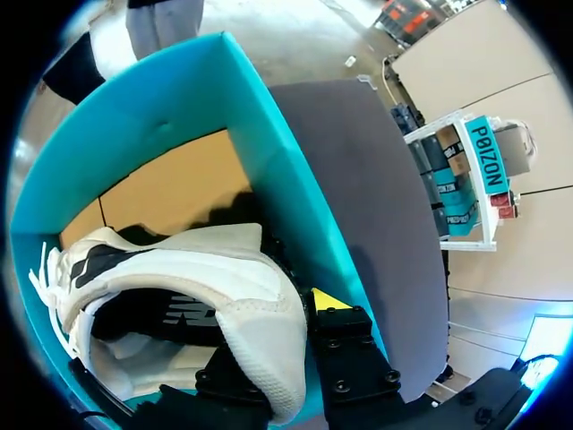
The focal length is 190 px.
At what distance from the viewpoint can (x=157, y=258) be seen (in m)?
0.069

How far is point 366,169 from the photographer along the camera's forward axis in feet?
0.923

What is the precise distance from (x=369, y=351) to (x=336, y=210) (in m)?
0.210

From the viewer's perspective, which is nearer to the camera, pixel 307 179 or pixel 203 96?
pixel 307 179

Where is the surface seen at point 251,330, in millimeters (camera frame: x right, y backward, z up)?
(-18, -61, -42)

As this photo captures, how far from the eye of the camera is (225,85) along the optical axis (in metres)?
0.124

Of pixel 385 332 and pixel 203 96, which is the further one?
pixel 385 332

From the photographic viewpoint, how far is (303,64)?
1.169m

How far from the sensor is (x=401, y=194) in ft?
0.997

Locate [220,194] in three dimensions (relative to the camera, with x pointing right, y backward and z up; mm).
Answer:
(-91, -205, 30)

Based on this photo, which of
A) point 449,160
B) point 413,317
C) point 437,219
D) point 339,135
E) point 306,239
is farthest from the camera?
point 437,219

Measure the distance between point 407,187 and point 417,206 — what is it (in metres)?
0.044

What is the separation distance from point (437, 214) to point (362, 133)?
3.675 ft

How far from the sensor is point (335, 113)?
27.2cm

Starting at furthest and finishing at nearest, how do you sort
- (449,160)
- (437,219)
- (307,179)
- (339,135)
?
(437,219) > (449,160) > (339,135) > (307,179)

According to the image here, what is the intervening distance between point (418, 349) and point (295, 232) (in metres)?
0.465

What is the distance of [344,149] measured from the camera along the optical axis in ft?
0.889

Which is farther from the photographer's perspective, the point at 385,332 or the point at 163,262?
the point at 385,332

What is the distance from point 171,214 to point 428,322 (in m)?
0.540

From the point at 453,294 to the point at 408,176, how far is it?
1885mm

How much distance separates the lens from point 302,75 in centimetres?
115.6

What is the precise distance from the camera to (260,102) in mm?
90

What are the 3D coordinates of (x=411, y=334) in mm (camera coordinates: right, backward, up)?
(245, -302, -250)
